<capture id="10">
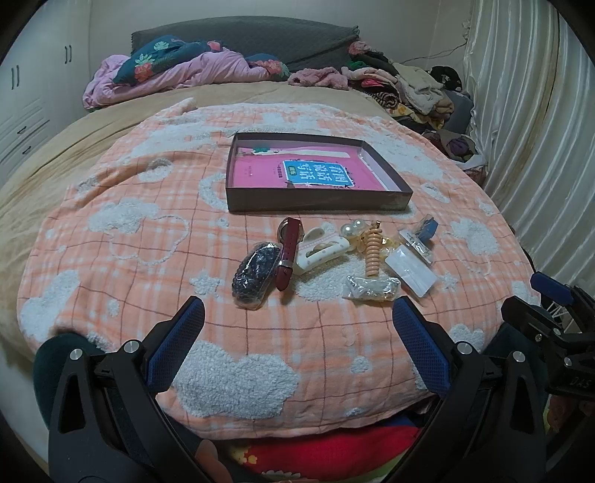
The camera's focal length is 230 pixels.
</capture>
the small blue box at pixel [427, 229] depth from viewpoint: 29.6 cm
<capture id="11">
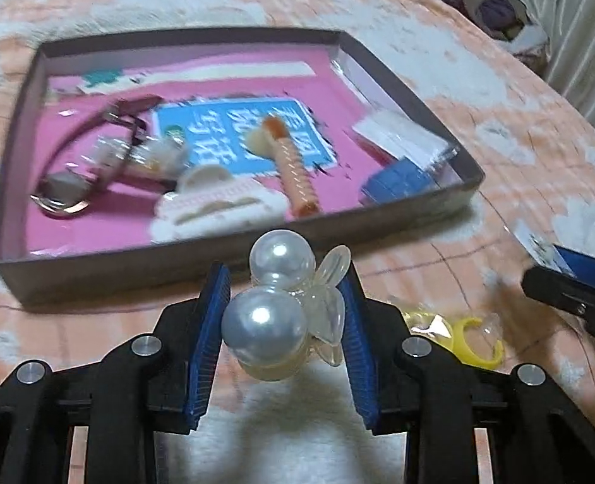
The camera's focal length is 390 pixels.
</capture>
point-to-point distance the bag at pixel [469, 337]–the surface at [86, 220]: 23.8 cm
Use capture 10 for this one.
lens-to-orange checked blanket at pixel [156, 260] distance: 24.3 cm
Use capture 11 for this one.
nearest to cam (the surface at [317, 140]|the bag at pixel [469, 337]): the bag at pixel [469, 337]
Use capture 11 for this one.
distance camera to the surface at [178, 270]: 18.6 cm
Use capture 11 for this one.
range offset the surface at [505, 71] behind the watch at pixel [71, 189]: 28.5 cm
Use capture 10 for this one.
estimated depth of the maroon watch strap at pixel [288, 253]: 24.1 cm
